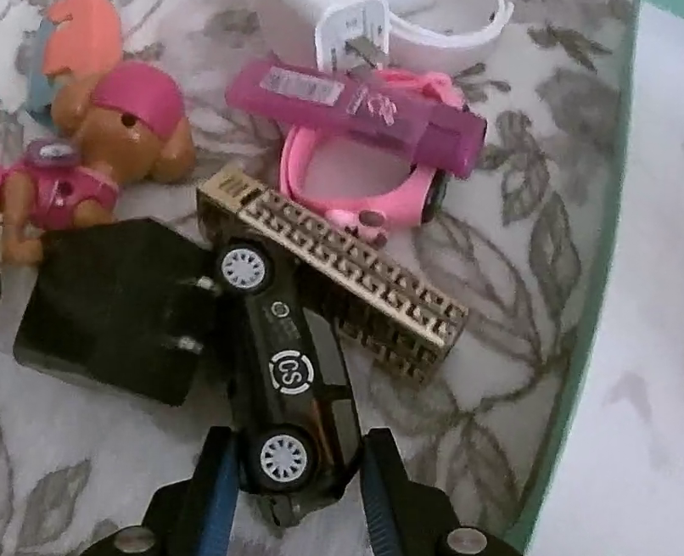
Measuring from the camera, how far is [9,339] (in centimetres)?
14.8

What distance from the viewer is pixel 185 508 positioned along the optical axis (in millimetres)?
82

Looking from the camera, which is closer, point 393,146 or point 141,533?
point 141,533

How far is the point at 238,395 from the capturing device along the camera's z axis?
114 millimetres

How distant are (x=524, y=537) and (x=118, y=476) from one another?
108mm

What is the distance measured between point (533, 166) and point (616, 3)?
11.5 centimetres

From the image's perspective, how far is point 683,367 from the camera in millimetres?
131

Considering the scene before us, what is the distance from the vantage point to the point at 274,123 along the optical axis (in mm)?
174

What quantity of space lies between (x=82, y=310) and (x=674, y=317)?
16.8cm

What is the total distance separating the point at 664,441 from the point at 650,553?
0.032 metres

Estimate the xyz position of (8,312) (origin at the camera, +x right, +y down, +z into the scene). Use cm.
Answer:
(-11.3, 1.1, 15.2)

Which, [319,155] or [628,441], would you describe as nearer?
[628,441]

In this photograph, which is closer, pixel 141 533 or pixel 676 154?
pixel 141 533

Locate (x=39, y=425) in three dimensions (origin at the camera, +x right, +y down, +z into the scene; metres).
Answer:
(-0.092, 0.045, 0.136)

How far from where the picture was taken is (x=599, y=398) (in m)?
0.131

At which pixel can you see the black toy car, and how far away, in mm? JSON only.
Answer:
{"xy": [288, 386], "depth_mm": 108}

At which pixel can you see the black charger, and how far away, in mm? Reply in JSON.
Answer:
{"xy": [114, 314], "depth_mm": 114}

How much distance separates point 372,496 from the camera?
99 millimetres

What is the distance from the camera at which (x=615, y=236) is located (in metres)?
0.117
